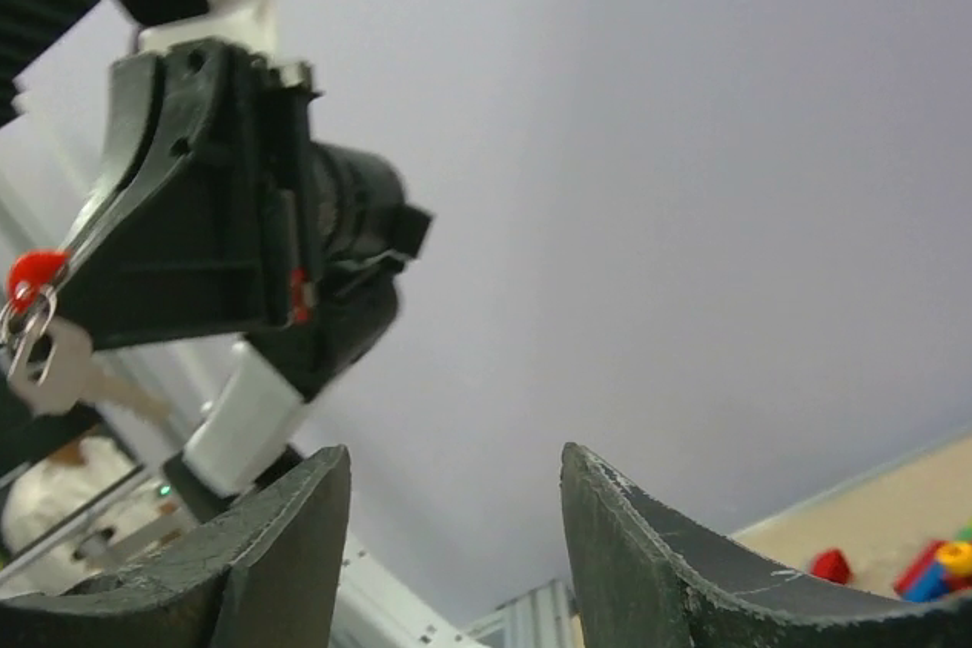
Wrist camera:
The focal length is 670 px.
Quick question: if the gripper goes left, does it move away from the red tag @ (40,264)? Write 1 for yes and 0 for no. 0
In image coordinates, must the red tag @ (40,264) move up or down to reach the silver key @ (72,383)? down
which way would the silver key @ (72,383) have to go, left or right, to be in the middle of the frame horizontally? right
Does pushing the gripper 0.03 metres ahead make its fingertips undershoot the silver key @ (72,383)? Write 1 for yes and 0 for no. 1
